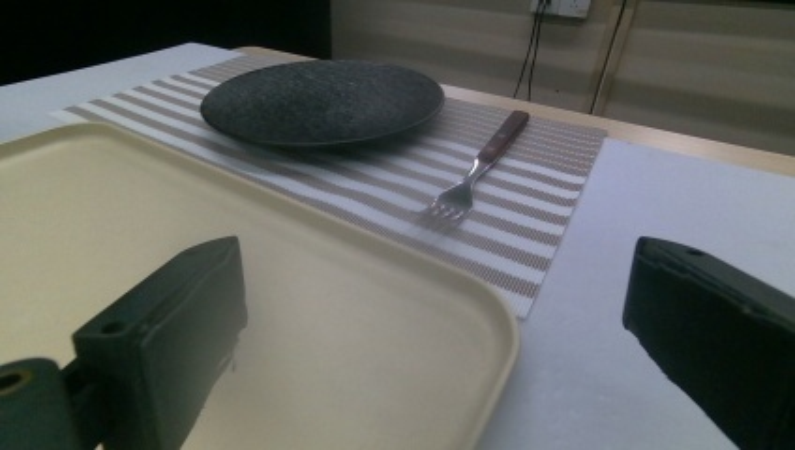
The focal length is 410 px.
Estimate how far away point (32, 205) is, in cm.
25.1
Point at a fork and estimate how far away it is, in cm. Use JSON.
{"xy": [445, 212], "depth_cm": 25.2}
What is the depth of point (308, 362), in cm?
16.3
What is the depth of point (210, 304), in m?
0.07
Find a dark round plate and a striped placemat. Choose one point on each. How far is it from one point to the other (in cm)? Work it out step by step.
Dark round plate: at (314, 104), depth ~ 37.7 cm
Striped placemat: at (372, 184), depth ~ 27.7 cm
Gap across the image ~ 10.4 cm
Depth gap = 37.7 - 27.7 = 10.0 cm
Straight-line distance = sqrt(gap across the image**2 + depth gap**2) = sqrt(10.4**2 + 10.0**2) = 14.4 cm
